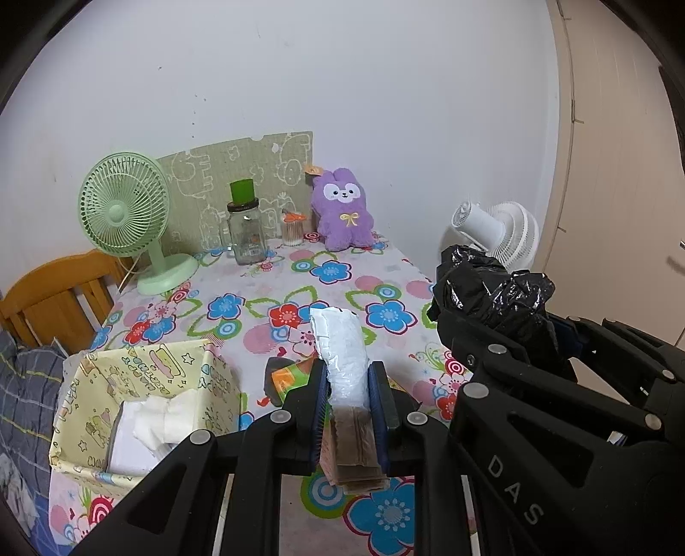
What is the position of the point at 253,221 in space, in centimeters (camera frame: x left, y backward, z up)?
(19.8, -52.6, 16.7)

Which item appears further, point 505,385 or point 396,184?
point 396,184

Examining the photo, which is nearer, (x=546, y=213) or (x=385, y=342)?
(x=385, y=342)

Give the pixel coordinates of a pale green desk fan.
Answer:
(124, 214)

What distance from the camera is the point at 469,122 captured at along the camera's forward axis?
64.6 cm

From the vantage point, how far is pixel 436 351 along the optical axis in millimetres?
351

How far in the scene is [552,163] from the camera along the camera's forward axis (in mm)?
816

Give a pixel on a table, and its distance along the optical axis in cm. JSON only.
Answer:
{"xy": [300, 278], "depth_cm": 51.5}

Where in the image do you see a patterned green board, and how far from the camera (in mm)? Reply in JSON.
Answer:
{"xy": [240, 171], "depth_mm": 573}

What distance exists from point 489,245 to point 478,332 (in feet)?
2.430

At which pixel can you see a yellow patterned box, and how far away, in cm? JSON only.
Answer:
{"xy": [140, 394], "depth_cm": 24.1}

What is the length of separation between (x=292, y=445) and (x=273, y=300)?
15.87 inches

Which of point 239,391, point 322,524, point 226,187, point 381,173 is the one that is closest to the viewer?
point 322,524

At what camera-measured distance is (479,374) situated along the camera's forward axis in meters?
0.074

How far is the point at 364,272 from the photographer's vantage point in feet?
1.748

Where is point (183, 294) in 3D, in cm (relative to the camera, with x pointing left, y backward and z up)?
(34.2, -48.1, 1.1)

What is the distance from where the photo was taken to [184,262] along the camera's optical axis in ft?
1.807

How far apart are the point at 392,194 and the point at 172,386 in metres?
0.727

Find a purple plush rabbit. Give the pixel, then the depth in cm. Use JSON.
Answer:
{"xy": [343, 210], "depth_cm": 58.9}

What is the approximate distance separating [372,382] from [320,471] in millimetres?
180

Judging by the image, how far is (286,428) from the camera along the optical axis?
0.242 ft

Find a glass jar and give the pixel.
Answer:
(244, 233)

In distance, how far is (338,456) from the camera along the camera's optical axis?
0.091 metres
